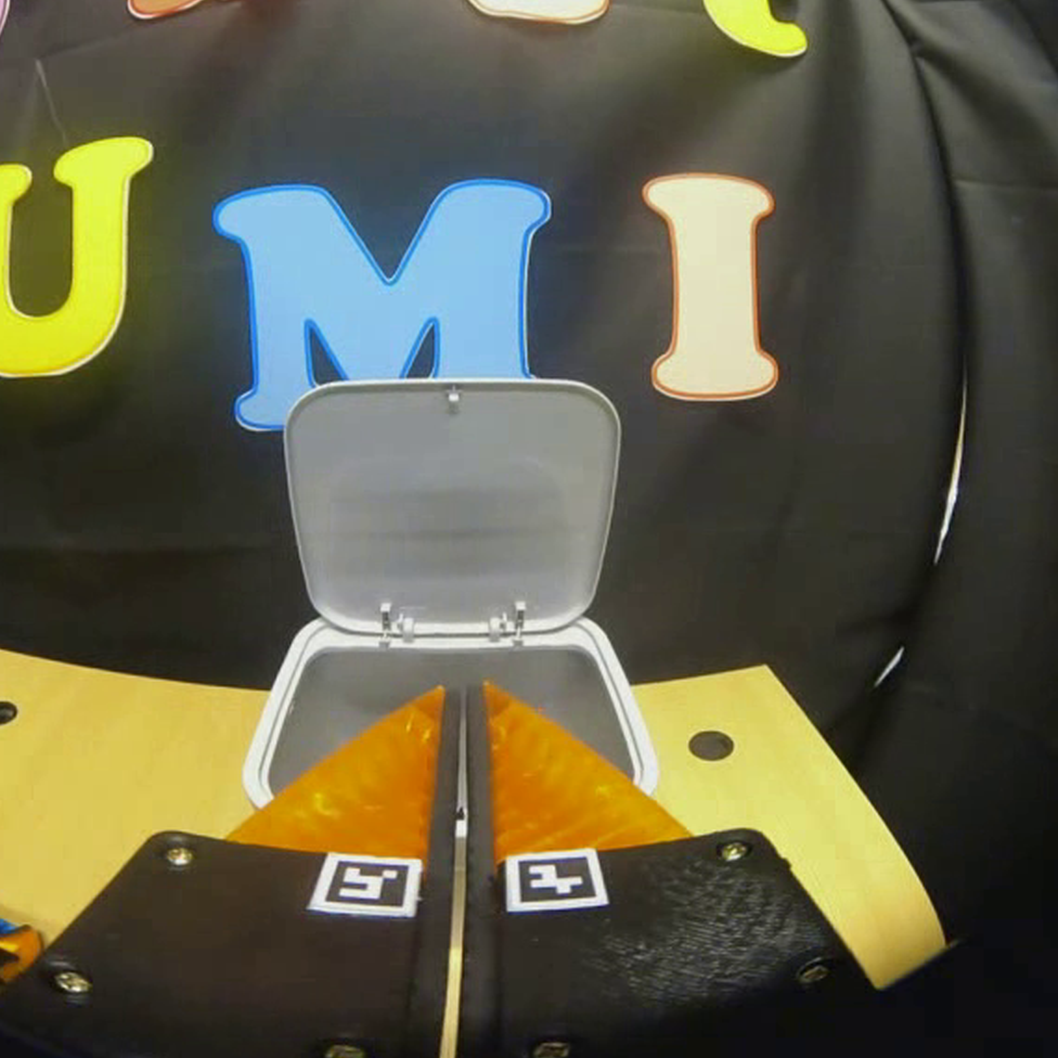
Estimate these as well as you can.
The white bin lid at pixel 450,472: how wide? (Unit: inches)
Close to 7.8 inches.
